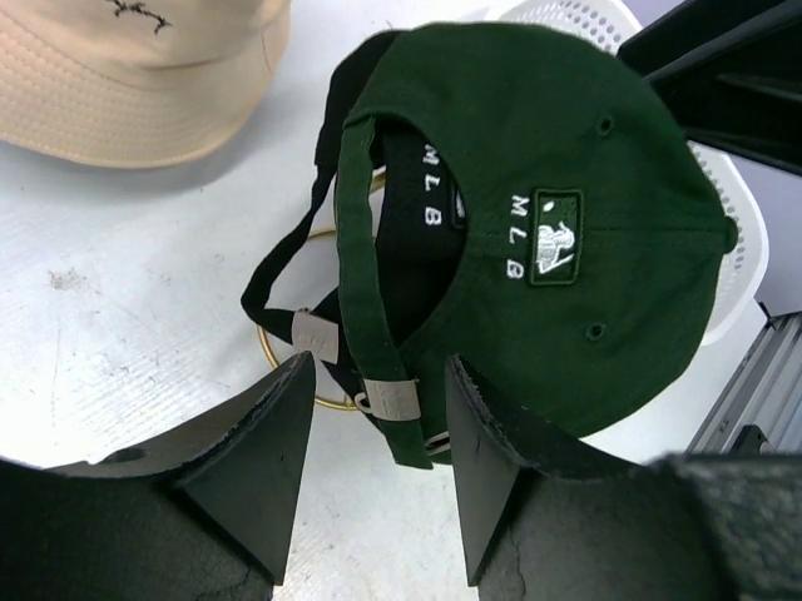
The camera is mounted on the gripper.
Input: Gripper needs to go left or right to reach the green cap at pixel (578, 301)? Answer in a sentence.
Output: Aligning the TCP with the green cap requires a shift to the right.
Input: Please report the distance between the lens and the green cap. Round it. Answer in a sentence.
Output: The distance from the camera to the green cap is 6 inches.
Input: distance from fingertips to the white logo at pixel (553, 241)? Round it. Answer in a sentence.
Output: The white logo at pixel (553, 241) sits 3 inches from the gripper's fingertips.
